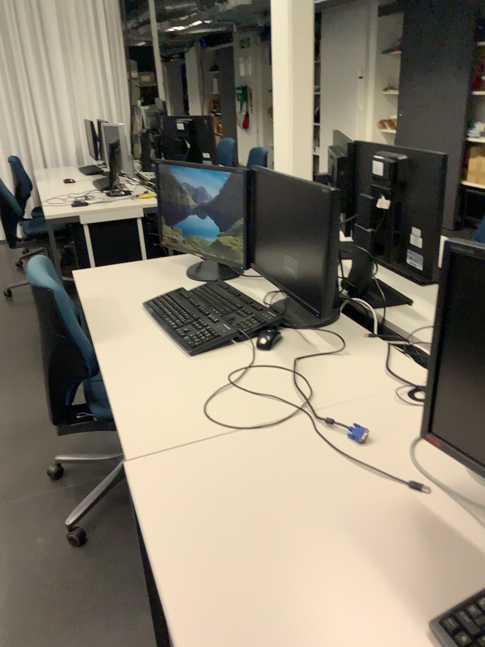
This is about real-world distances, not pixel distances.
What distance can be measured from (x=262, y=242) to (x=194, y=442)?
869mm

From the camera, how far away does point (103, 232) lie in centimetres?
371

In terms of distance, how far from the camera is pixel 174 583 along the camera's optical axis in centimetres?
83

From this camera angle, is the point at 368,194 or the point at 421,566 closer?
the point at 421,566

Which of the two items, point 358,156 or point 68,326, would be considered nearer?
point 68,326

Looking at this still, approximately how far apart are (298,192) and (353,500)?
90 cm

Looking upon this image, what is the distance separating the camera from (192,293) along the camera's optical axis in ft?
6.29

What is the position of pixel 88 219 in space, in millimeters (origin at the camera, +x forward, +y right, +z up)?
(3506, -1002, 632)

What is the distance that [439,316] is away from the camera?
862 millimetres

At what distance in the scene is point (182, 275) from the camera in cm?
216

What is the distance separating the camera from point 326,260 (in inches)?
56.2

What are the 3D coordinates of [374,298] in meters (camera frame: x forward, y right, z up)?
(1.85, 0.46, 0.06)

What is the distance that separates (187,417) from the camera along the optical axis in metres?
1.25

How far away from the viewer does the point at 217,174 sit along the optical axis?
204 centimetres

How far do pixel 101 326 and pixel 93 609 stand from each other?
2.85ft

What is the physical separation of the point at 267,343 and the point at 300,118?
2.26 meters

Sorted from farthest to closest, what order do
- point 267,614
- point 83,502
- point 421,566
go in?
1. point 83,502
2. point 421,566
3. point 267,614

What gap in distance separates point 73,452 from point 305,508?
154 cm

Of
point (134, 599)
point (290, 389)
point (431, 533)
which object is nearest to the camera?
point (431, 533)

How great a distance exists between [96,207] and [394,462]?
2.99 metres

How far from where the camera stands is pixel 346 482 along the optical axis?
1.03 meters

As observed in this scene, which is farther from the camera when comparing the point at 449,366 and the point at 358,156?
the point at 358,156

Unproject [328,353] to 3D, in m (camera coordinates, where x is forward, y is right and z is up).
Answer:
(1.51, 0.24, -0.11)
